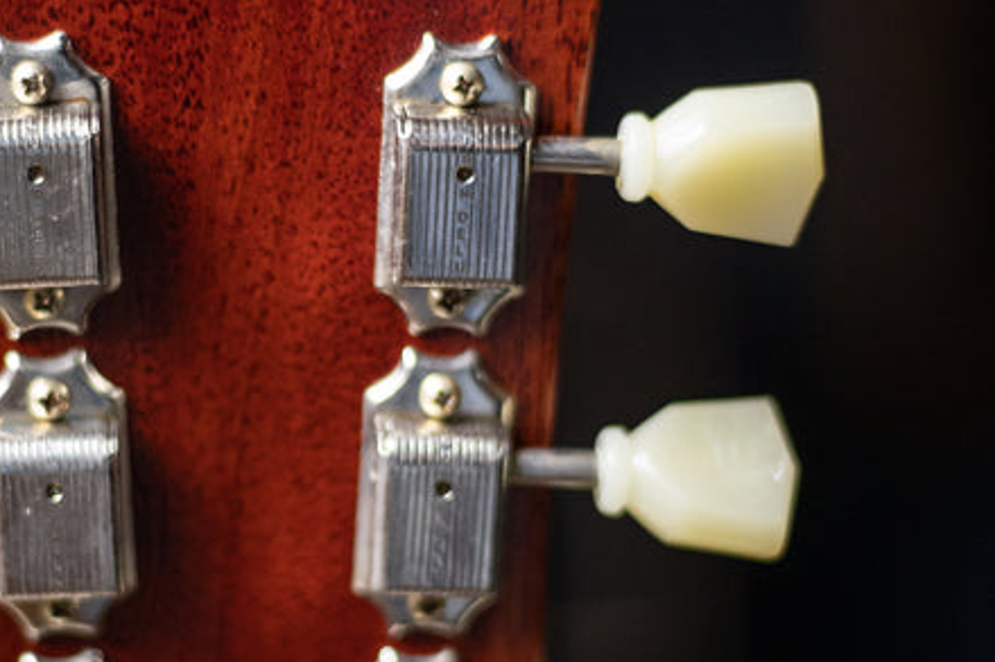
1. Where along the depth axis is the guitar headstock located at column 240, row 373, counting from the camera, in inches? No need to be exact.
approx. 15 inches
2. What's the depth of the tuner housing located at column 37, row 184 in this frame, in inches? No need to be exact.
approx. 14 inches
